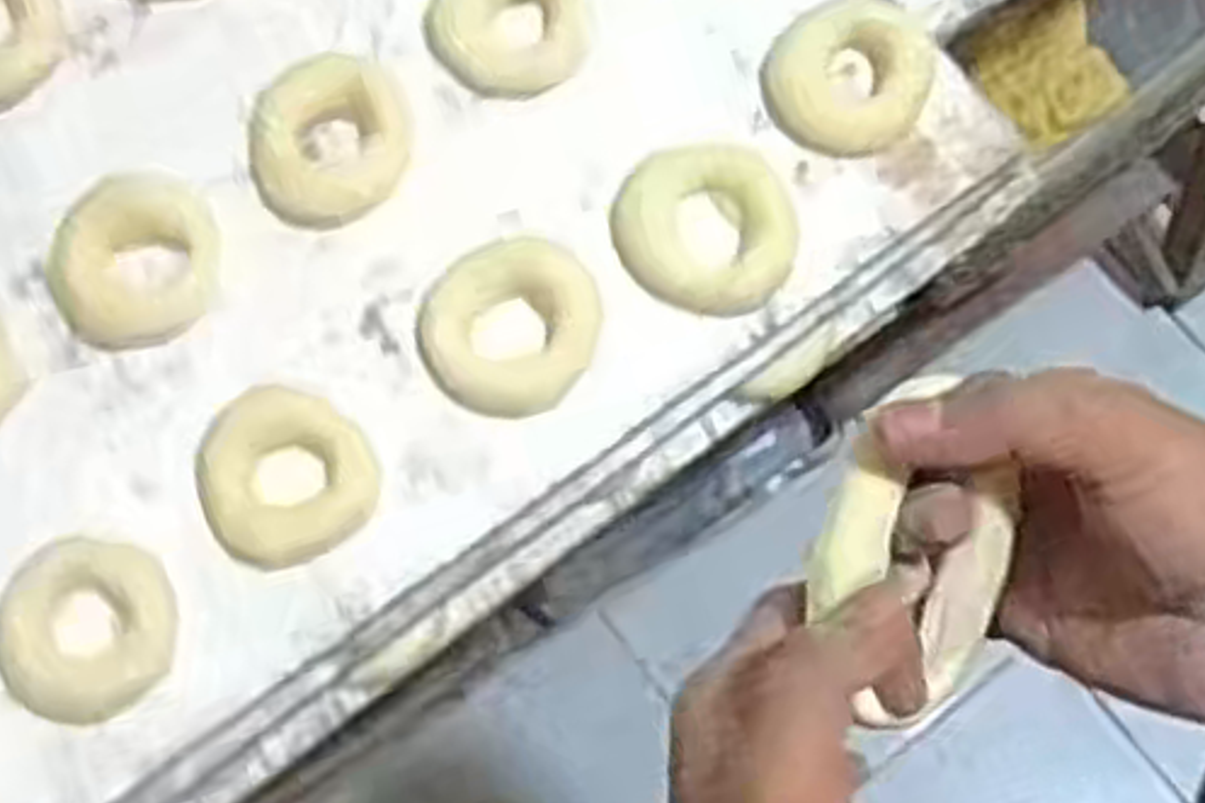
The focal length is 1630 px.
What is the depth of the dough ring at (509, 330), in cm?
65.2
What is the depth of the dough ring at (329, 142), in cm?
67.7
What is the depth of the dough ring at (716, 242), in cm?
66.3
